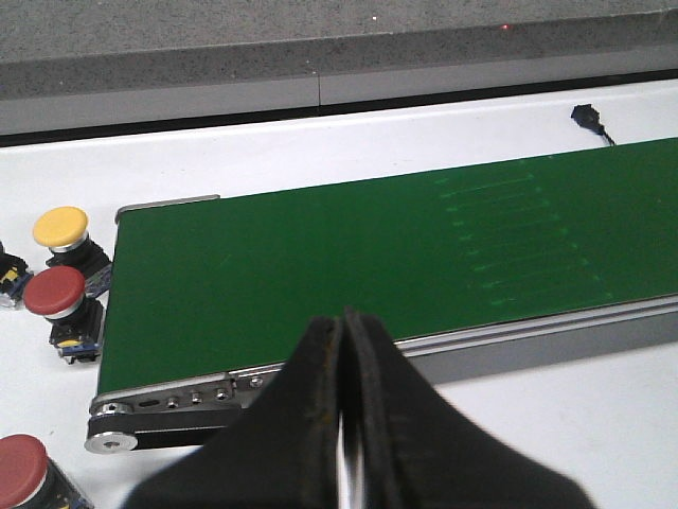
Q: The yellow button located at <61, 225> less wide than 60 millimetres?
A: yes
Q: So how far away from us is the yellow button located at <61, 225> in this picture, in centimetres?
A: 38.4 centimetres
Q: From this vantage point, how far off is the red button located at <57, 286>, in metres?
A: 0.348 metres
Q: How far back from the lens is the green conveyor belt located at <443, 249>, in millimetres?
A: 375 millimetres
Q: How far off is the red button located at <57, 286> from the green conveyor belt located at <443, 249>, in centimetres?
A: 26.5 centimetres
